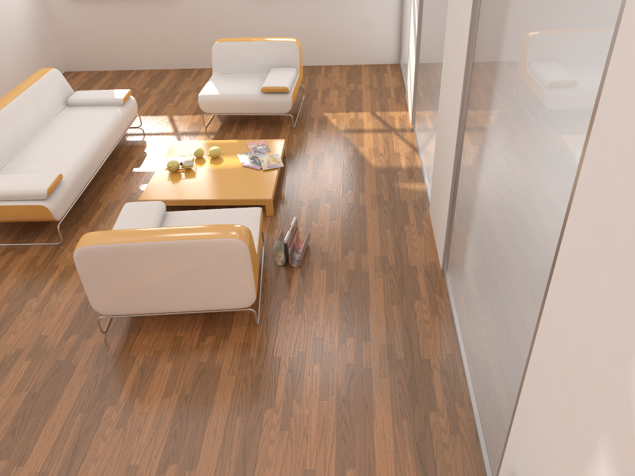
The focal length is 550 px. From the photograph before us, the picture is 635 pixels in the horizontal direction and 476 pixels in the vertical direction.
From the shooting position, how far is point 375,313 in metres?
3.23

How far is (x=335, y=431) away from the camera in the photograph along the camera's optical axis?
8.51 ft

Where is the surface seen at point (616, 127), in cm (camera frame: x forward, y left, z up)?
(117, -63, 23)

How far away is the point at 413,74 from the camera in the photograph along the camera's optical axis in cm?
516

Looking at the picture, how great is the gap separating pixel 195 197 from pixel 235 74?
6.84 ft

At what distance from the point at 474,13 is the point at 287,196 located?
2.15 m

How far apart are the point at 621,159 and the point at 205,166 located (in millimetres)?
3705

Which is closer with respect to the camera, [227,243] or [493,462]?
[493,462]

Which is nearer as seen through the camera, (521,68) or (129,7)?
(521,68)

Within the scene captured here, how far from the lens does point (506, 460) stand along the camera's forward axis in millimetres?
2014

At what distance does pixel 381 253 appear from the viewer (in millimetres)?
3698

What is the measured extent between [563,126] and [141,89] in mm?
5816

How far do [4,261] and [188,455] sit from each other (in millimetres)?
2188

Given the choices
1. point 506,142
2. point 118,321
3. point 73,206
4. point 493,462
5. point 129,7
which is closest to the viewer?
point 506,142

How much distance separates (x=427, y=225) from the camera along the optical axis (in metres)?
3.94

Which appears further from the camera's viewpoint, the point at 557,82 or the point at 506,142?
the point at 506,142

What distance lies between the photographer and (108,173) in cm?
478

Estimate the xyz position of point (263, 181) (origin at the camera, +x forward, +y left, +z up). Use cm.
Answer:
(424, 41, 43)

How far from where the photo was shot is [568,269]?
1.43 meters

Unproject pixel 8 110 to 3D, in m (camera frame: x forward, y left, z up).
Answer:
(4.40, 2.47, 1.02)

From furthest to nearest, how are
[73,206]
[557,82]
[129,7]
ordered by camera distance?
[129,7] > [73,206] > [557,82]

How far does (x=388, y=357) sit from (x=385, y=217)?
135cm

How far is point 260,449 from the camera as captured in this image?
253cm
